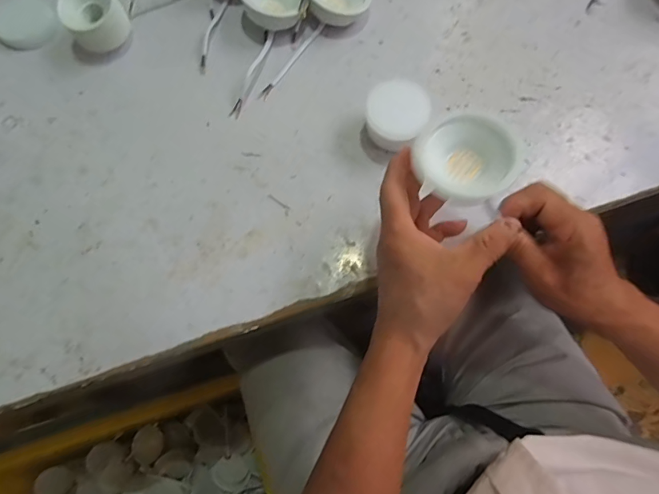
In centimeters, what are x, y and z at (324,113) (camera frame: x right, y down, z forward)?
(-0.5, -13.7, 44.4)

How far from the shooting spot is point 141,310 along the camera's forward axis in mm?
392

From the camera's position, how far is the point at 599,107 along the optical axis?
0.441 m

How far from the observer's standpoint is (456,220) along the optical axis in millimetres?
354

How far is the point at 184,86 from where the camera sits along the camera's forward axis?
451mm

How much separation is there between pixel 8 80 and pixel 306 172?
338 mm

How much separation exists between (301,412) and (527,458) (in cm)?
22.0

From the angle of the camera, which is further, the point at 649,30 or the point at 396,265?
the point at 649,30

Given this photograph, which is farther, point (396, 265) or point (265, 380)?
point (265, 380)

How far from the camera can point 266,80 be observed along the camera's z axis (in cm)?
45.3

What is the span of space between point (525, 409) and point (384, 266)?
0.280 m

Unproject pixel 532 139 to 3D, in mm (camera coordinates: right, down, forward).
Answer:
(203, -108, 435)

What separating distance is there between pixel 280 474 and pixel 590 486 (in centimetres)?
25.9

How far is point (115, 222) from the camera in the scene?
41.4 cm

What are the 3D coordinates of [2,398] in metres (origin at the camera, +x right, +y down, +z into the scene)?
(-0.277, 0.128, 0.368)

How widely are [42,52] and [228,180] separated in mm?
263

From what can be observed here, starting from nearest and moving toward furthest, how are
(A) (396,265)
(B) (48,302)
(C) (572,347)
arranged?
(A) (396,265), (B) (48,302), (C) (572,347)

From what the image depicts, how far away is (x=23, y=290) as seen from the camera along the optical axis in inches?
15.52

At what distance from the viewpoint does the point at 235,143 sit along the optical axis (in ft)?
1.425

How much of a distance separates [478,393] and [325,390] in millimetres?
176

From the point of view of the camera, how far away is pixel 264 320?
390mm

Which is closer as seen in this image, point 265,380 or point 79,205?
point 79,205

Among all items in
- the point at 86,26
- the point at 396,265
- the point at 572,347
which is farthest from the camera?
the point at 572,347
